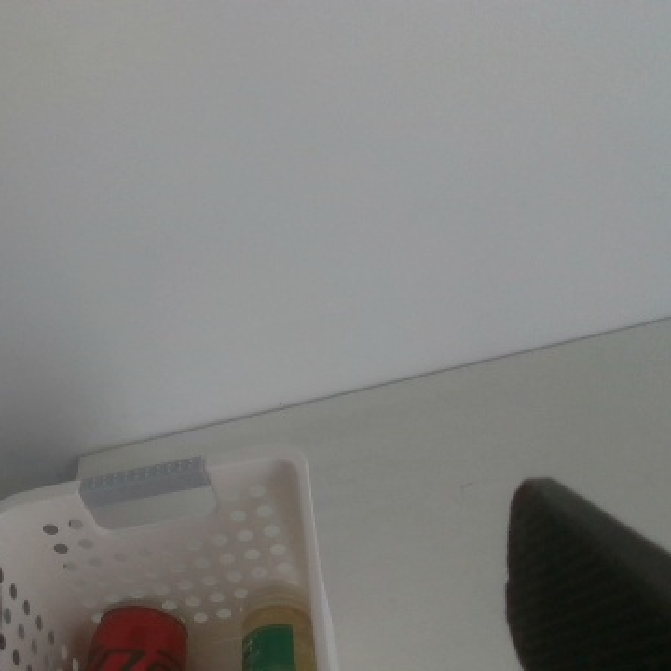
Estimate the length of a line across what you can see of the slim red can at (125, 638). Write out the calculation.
True size ≈ 5.4 cm
Endpoints: (92, 638), (187, 638)
Size in pixels = 187 − 92 = 95 px
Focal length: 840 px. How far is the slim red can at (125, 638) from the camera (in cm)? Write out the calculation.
Depth = focal length × true size / size in pixels = 840 × 5.4 / 95 = 47.7 cm
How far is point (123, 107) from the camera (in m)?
0.506
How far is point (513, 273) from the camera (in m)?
0.600
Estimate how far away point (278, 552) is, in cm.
47.5
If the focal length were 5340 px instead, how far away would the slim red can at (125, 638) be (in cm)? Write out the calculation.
Depth = focal length × true size / size in pixels = 5340 × 5.4 / 95 = 303.5 cm
